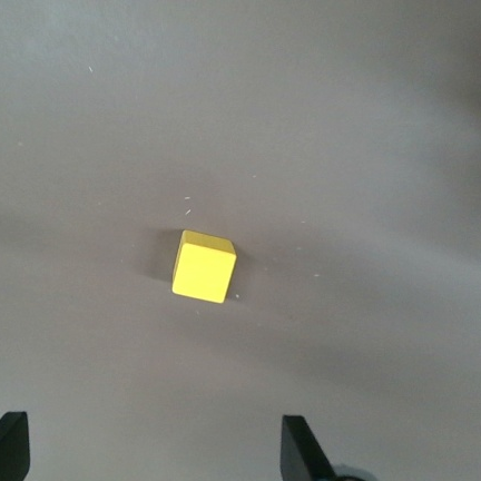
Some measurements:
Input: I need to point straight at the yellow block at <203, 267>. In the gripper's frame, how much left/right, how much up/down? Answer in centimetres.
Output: The gripper should go 2.7 cm to the right and 3.4 cm up.
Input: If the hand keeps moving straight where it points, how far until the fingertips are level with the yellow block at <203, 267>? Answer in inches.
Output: Looks like 9.1 in.
